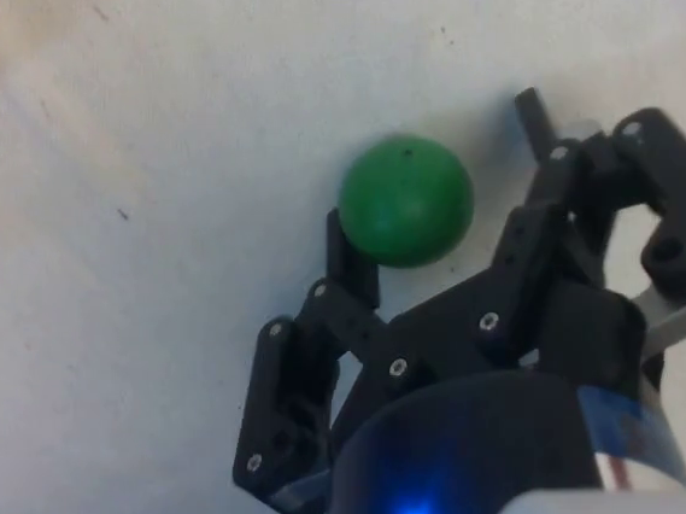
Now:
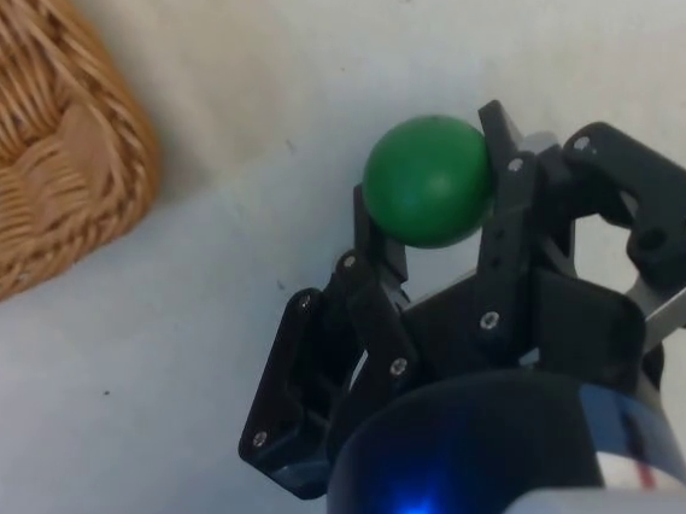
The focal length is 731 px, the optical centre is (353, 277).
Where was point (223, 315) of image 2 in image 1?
[56, 258]
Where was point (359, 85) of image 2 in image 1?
out of view
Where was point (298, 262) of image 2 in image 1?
[141, 181]
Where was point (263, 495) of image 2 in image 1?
[152, 475]
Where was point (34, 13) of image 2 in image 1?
out of view
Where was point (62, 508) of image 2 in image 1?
out of view
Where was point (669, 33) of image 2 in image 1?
out of view
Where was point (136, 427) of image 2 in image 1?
out of view
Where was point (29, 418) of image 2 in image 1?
out of view
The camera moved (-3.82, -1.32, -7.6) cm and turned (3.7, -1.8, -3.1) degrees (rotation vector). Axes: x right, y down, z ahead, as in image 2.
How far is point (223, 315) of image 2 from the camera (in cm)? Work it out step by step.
Match in image 1: (56, 258)
Lens distortion: small
Without the rotation = (56, 258) rotated by (-3.7, 1.8, 3.1) degrees = (83, 290)
Shift in x = 83 - 223 = -140 px
Pixels from centre = 83 - 353 = -270 px
Depth = (focal length * move right - pixels from centre * move ahead) / shift = (731 * (-3.82) - (-270) * (-7.6)) / (-140) = (-2792.42 - 2052) / (-140) = -4844.42 / (-140) = 34.6 cm
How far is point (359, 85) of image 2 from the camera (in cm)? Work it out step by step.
Match in image 1: out of view, so can't triangulate
Estimated depth: about 28.6 cm
